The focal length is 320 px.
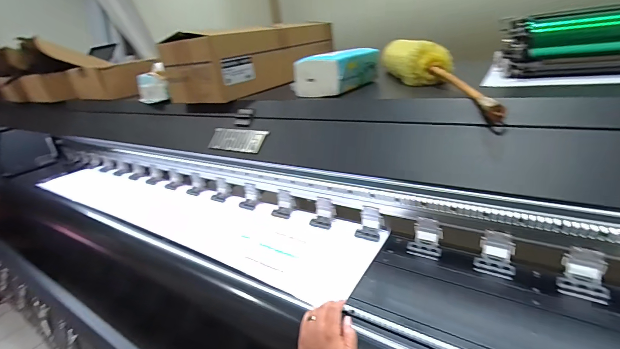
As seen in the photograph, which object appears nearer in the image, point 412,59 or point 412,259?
point 412,59

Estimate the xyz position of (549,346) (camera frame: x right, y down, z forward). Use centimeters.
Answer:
(37.2, 26.7, 49.7)

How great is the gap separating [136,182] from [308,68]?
3.603 feet

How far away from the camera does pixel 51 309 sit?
979 mm

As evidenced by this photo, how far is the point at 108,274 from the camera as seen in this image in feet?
3.866

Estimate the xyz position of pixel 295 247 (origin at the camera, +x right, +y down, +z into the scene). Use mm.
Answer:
(-36, 183, 805)

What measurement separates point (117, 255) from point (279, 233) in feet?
2.184

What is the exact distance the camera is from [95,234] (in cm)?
109.8

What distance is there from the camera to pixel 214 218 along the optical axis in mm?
1004

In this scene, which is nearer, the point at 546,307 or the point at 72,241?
the point at 546,307

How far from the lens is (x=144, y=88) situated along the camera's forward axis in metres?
0.821

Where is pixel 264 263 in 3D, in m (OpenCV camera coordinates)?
(-0.107, 0.209, 0.756)

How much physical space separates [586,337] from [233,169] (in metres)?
0.900

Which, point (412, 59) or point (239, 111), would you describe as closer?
point (412, 59)

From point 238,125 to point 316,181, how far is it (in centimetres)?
28.0

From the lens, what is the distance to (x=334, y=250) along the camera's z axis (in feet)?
2.547

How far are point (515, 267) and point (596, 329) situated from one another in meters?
0.154

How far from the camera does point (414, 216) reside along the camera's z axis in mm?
746

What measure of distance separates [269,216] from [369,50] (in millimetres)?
553

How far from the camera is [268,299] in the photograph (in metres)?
0.685

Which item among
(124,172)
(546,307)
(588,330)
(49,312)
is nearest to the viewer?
(588,330)

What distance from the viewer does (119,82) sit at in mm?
1007

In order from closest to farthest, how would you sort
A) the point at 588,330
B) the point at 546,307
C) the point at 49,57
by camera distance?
the point at 588,330 → the point at 546,307 → the point at 49,57
